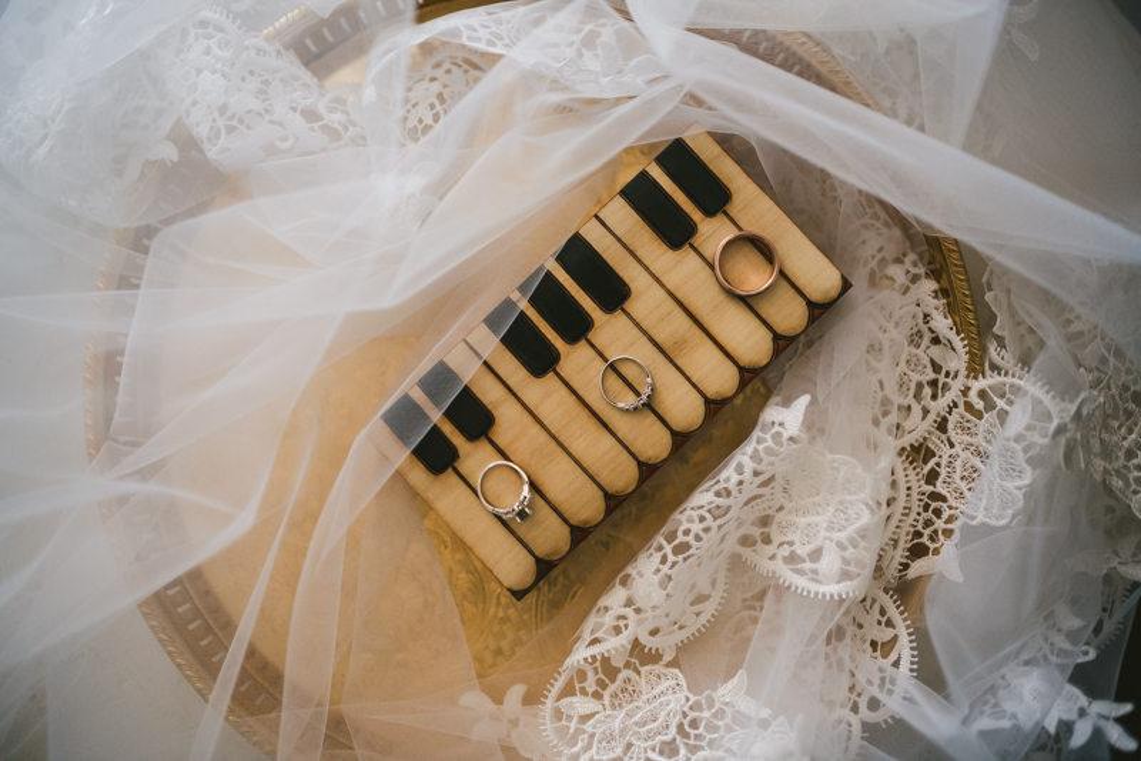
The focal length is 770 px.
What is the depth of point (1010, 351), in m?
0.253
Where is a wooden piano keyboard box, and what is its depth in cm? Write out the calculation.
Position in the image: (592, 326)
Opposite edges: (442, 518), (772, 202)
Apparent span = √((772 - 442)² + (518 - 202)²) = 457 px
Physical span ≈ 15.3 cm
Distance = focal length · physical span / apparent span = 770 · 15.3 / 457 = 25.8 cm
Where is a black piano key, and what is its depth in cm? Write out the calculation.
Position in the image: (659, 210)
Opposite edges: (631, 180), (688, 242)
Apparent span = √((688 - 631)² + (242 - 180)²) = 84 px
Physical span ≈ 2.8 cm
Distance = focal length · physical span / apparent span = 770 · 2.8 / 84 = 25.7 cm
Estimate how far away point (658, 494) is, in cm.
27.6
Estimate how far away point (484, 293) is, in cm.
26.3
